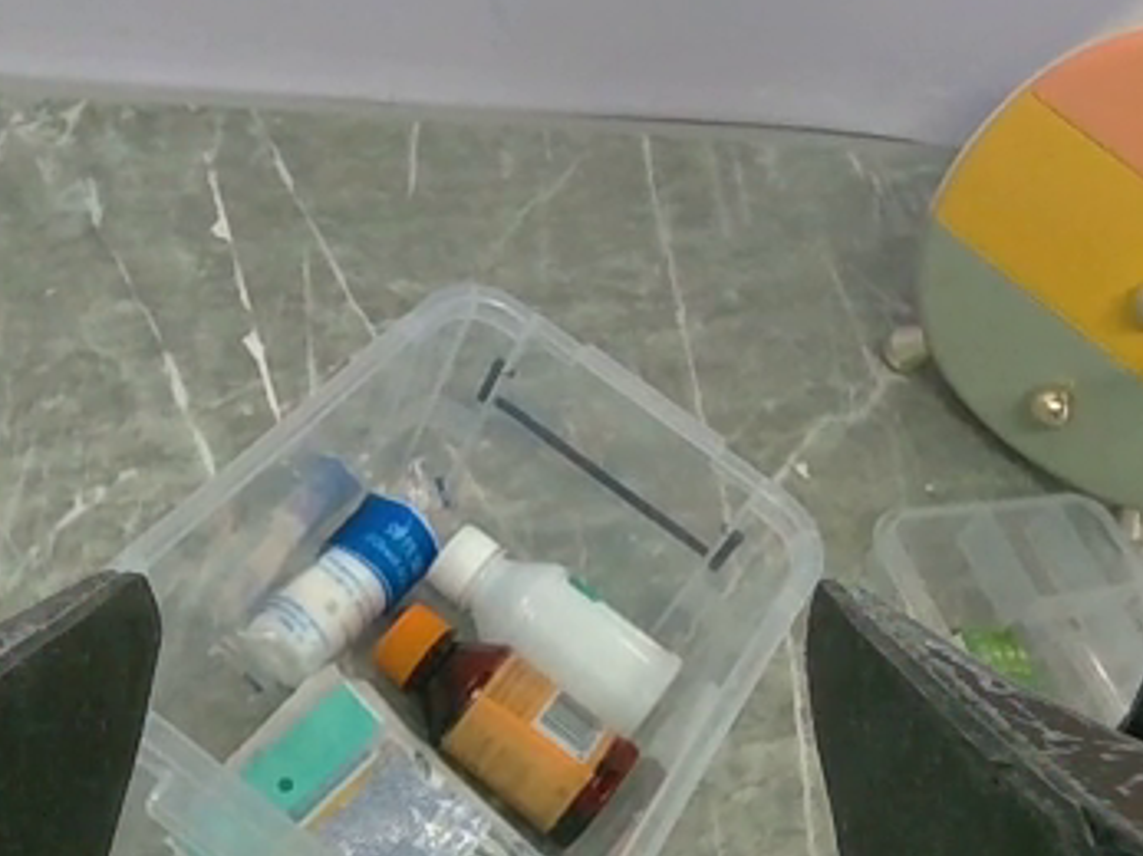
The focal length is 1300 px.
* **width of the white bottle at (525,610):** 3 cm
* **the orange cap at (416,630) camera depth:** 47 cm
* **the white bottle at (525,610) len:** 10 cm
